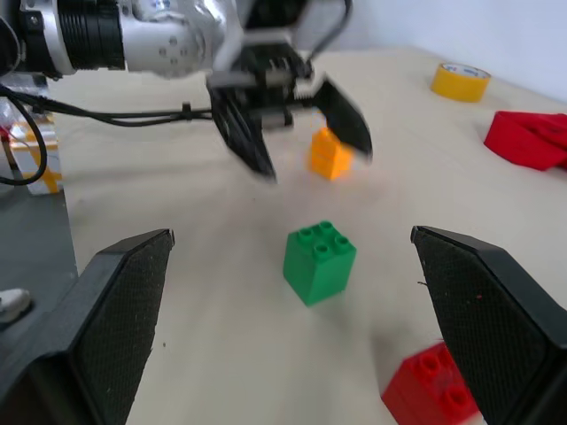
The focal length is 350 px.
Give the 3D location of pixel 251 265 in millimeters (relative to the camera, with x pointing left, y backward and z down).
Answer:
(19, -242, 38)

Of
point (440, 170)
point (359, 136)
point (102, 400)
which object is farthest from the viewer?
point (440, 170)

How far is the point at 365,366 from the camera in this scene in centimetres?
18.9

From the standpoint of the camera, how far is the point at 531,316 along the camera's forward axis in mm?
60

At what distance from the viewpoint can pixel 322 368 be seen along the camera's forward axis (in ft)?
0.611

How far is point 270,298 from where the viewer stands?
0.221 m

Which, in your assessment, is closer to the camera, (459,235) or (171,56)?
(459,235)

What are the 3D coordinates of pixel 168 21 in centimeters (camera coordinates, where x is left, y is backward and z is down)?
(8.4, -26.7, -14.4)

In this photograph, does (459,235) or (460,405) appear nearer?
(459,235)

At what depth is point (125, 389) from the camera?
0.229ft

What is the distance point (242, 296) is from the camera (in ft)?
0.723

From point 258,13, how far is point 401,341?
0.715ft

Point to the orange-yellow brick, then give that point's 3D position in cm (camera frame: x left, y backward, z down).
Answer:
(330,153), at (-4.8, -32.4, -5.2)

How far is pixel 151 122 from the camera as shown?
15.20 inches

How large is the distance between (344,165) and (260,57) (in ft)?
0.473

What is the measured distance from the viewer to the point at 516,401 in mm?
63

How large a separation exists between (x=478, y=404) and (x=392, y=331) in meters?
0.142

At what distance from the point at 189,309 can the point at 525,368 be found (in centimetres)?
18.0
